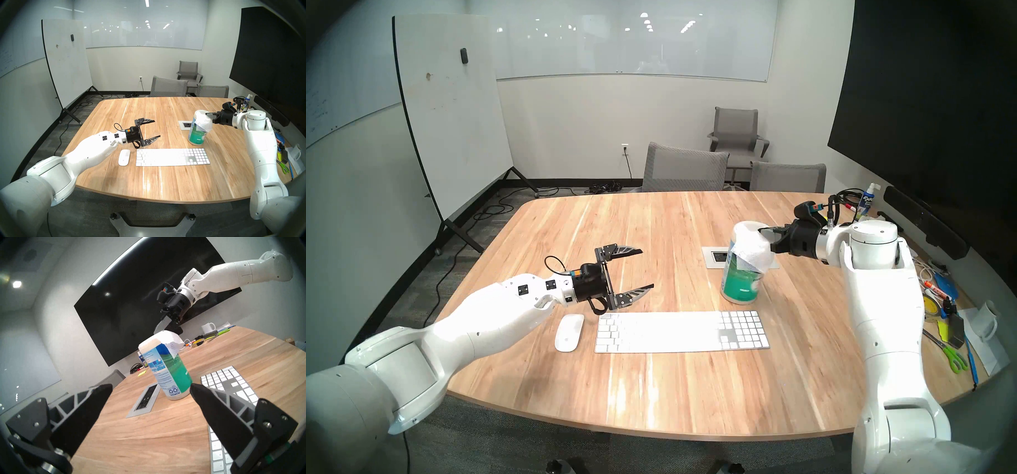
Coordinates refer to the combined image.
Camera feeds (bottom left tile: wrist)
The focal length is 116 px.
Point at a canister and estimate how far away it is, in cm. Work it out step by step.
Position in the image: (168, 369)
Edge pixels: (154, 334), (189, 393)
Apparent size = sqrt((189 - 154)^2 + (393 - 334)^2) = 69 px
Physical size: about 21.3 cm
Depth = focal length * physical size / apparent size = 116 * 21.3 / 69 = 35.8 cm
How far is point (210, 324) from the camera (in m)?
1.038
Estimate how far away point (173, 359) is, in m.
0.348
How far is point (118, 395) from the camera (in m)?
0.786
